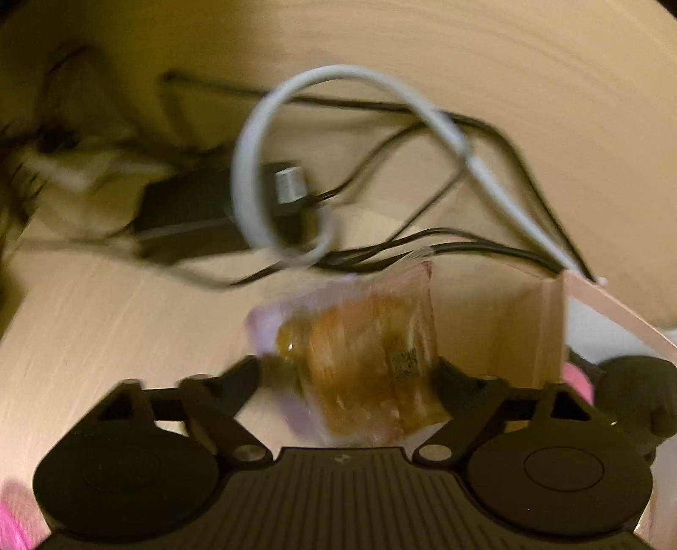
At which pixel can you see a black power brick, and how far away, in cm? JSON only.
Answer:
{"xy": [191, 211], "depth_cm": 17.1}

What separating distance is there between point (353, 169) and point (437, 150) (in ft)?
0.201

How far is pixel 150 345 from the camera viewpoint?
0.157 metres

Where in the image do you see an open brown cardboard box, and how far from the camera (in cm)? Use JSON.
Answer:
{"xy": [546, 330], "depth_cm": 14.6}

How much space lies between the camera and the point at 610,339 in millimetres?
160

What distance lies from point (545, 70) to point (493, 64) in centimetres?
2.9

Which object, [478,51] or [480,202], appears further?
[480,202]

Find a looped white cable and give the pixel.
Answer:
(249, 152)

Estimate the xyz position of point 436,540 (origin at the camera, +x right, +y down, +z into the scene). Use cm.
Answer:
(1.4, 3.8, 3.4)

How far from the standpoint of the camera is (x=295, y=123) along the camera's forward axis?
197 mm

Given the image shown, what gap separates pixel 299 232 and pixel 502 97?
14.3 cm

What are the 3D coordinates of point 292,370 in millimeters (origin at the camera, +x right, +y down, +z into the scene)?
(-22, 36, 130)

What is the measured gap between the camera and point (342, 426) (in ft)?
0.390

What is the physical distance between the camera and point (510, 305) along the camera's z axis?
0.200 metres

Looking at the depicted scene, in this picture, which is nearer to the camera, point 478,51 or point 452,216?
point 478,51

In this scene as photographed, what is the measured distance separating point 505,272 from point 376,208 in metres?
0.108

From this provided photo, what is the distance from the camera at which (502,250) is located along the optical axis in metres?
0.206

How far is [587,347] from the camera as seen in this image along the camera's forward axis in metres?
0.171

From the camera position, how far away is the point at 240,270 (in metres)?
0.189
